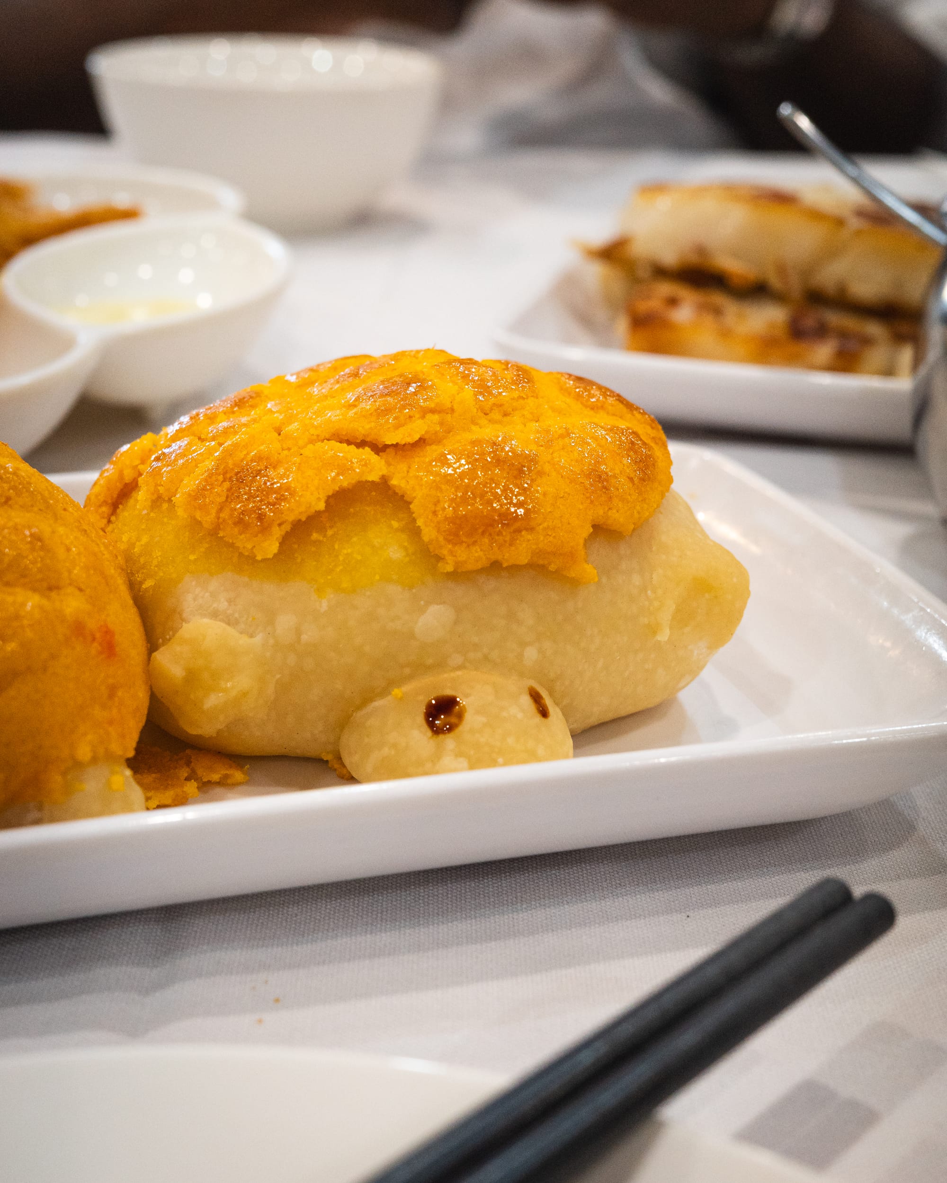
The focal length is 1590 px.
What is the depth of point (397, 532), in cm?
21.3
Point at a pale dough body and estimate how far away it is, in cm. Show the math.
Location: (446, 633)
Edge pixels: (153, 675), (745, 600)
Apparent size = √((745 − 153)² + (675 − 600)²) = 597 px
Physical size ≈ 8.1 cm
Depth = focal length × physical size / apparent size = 1590 × 8.1 / 597 = 21.6 cm
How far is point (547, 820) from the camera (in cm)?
19.7
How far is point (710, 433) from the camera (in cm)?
36.1
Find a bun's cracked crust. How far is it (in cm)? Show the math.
Location: (418, 444)
Edge pixels: (115, 458), (669, 463)
Apparent size = √((669 − 115)² + (463 − 458)²) = 554 px
Physical size ≈ 7.6 cm
Depth = focal length × physical size / apparent size = 1590 × 7.6 / 554 = 21.8 cm
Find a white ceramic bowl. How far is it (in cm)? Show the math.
Location: (273, 116)
Edge pixels: (96, 92), (423, 135)
Apparent size = √((423 − 96)² + (135 − 92)²) = 330 px
Physical size ≈ 10.6 cm
Depth = focal length × physical size / apparent size = 1590 × 10.6 / 330 = 51.1 cm
